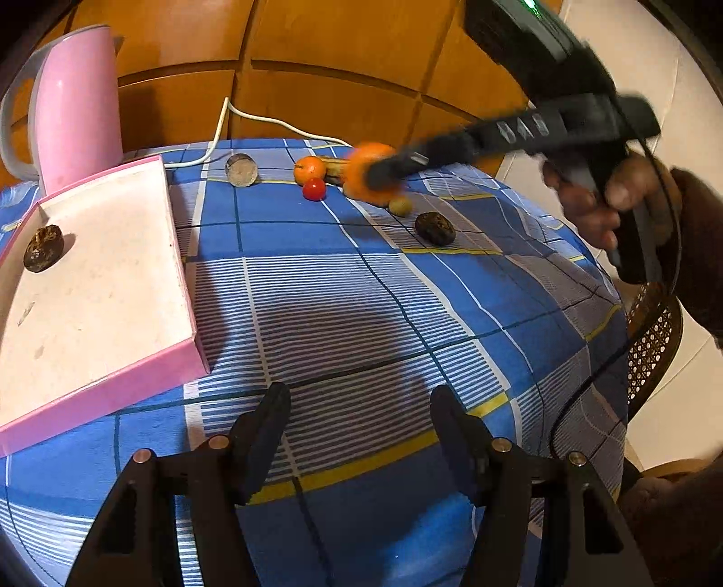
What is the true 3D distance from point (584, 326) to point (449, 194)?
0.306 m
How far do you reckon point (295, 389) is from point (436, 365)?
0.081 m
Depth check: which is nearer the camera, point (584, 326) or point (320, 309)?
point (320, 309)
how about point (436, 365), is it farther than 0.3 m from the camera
nope
